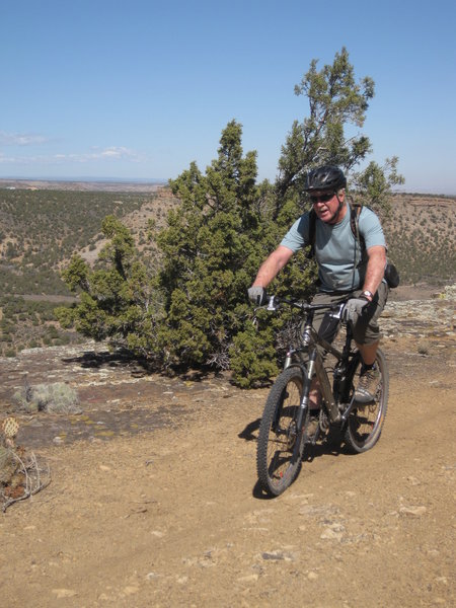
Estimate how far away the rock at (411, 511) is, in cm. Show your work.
Edges: (399, 510), (426, 511)
Real span ≈ 17.5 cm
Span in the image = √((426 − 399)² + (511 − 510)²) = 27 px
Focal length ≈ 560 px
Distance = focal length × real span ÷ span in the image = 560 × 17.5 ÷ 27 = 363.0 cm
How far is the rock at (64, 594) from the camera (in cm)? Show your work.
Edges: (52, 593), (76, 592)
Real span ≈ 12.6 cm
Span in the image = √((76 − 52)² + (593 − 592)²) = 24 px
Distance = focal length × real span ÷ span in the image = 560 × 12.6 ÷ 24 = 294.0 cm
